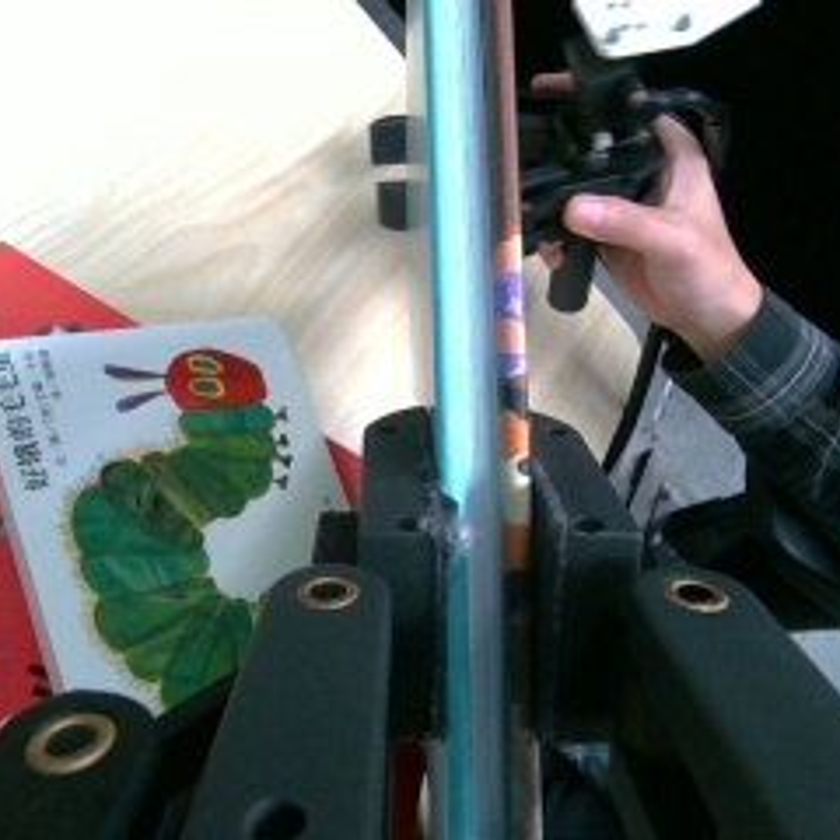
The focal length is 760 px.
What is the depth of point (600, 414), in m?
0.496
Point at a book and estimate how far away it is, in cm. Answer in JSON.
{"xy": [166, 470], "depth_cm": 28.2}
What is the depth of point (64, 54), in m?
0.346
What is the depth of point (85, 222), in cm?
32.3
